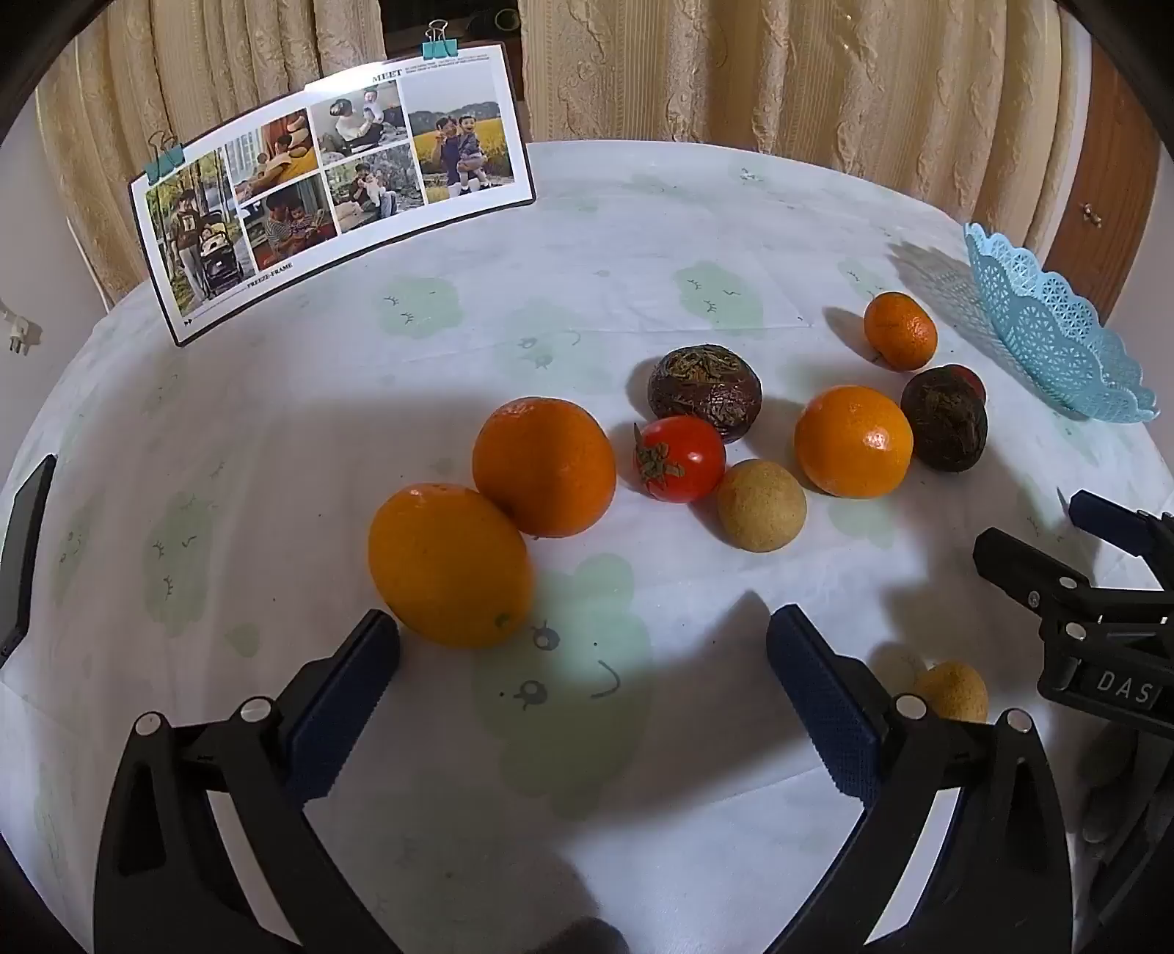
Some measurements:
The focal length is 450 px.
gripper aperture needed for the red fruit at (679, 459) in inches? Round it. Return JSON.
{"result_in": 1}

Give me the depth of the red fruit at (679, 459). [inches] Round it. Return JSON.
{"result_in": 5}

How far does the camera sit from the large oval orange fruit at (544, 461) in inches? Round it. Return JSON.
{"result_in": 4}

